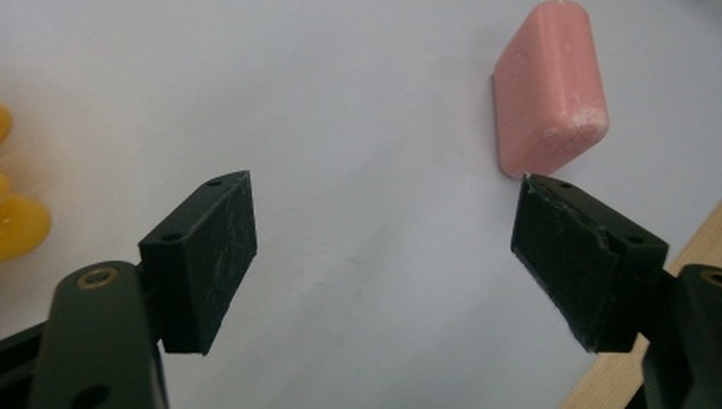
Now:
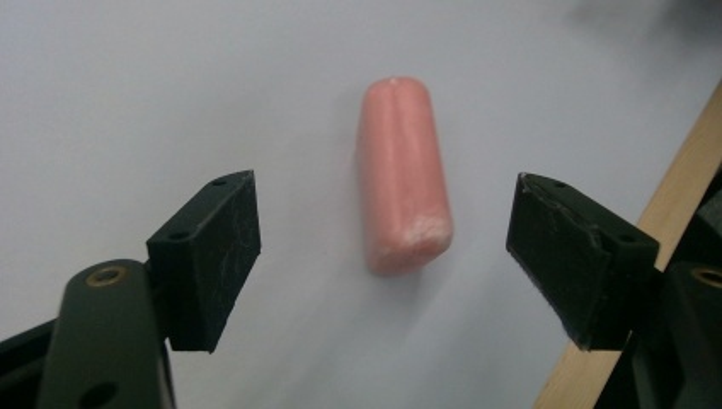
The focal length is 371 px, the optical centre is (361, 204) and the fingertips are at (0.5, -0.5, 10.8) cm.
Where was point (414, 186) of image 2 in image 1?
[580, 83]
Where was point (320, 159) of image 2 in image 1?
[460, 78]
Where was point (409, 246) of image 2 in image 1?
[575, 127]
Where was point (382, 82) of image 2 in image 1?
[549, 3]
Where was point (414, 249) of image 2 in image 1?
[579, 130]
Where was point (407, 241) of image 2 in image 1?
[574, 123]
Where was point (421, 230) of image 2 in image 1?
[587, 116]
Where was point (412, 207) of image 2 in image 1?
[579, 97]
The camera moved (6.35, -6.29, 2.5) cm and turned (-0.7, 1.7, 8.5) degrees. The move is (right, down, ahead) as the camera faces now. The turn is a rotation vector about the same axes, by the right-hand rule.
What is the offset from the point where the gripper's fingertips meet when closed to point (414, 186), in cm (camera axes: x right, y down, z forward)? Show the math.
In image 1: (580, 83)
Lens distortion: small
Corrected for the turn = (580, 83) rotated by (0.7, -1.7, -8.5) degrees = (546, 50)
Disparity in y = 50 − 186 = -136 px
Pixels from centre = 50 − 204 = -154 px
Depth = (focal length × move down − pixels from centre × move ahead) ÷ disparity = (371 × (-6.29) − (-154) × 2.5) ÷ (-136) = (-2333.59 − (-385)) ÷ (-136) = -1948.59 ÷ (-136) = 14.3 cm
Right of the camera = (x − centre x) × depth ÷ focal length = (414 − 361) × 14.3 ÷ 371 = 2.0 cm
Down from the camera = (y − centre y) × depth ÷ focal length = (186 − 204) × 14.3 ÷ 371 = -0.7 cm
Offset = (right, down, depth) − fingertips = (2.0, -0.7, 14.3) − (0.5, -0.5, 10.8) = (1.5, -0.2, 3.5) cm
Between the fingers? no
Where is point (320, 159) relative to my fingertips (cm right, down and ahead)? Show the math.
In image 1: (460, 78)
Lens distortion: small
Corrected for the turn = (460, 78) rotated by (0.7, -1.7, -8.5) degrees = (429, 61)
Disparity in x = 429 − 320 = 109 px
Pixels from centre = 429 − 361 = 68 px
Depth = (focal length × move right − pixels from centre × move ahead) ÷ disparity = (371 × 6.35 − 68 × 2.5) ÷ 109 = (2355.85 − 170) ÷ 109 = 2185.85 ÷ 109 = 20.1 cm
Right of the camera = (x − centre x) × depth ÷ focal length = (320 − 361) × 20.1 ÷ 371 = -2.2 cm
Down from the camera = (y − centre y) × depth ÷ focal length = (159 − 204) × 20.1 ÷ 371 = -2.4 cm
Offset = (right, down, depth) − fingertips = (-2.2, -2.4, 20.1) − (0.5, -0.5, 10.8) = (-2.7, -1.9, 9.3) cm
Between the fingers? no
